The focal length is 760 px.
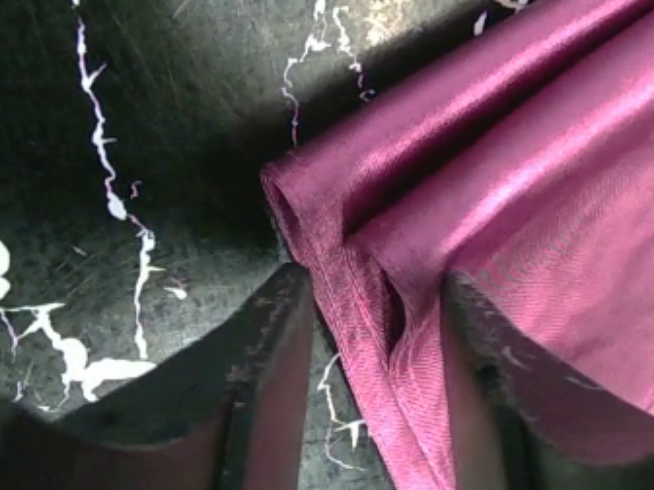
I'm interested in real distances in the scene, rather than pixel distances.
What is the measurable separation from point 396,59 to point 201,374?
0.082 meters

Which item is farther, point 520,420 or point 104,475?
point 520,420

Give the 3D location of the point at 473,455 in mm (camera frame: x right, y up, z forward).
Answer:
(20, -28, 103)

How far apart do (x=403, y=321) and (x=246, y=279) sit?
0.038 meters

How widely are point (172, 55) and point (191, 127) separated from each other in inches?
0.54

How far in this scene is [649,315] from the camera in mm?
233

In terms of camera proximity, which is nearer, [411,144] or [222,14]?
[222,14]

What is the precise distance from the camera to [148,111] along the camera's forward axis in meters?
0.130

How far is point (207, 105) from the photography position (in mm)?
135

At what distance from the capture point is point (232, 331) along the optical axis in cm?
10.7

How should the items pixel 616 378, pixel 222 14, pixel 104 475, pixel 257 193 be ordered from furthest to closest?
pixel 616 378 → pixel 257 193 → pixel 222 14 → pixel 104 475

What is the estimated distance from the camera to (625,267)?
0.705 feet

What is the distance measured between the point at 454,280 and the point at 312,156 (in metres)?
0.035

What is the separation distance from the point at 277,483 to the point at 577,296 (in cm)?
13.1

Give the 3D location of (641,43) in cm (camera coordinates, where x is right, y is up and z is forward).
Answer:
(7.1, 4.5, 16.2)

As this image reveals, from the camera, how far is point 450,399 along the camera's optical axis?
0.453ft

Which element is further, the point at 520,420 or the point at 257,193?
the point at 257,193

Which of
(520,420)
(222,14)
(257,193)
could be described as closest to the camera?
(520,420)

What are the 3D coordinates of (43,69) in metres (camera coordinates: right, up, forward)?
(-0.044, 0.027, 0.119)

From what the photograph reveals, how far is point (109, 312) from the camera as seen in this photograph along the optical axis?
14.6 centimetres

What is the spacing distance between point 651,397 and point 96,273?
197 mm

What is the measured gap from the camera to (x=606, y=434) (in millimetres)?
69

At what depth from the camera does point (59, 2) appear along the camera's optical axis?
11.6cm
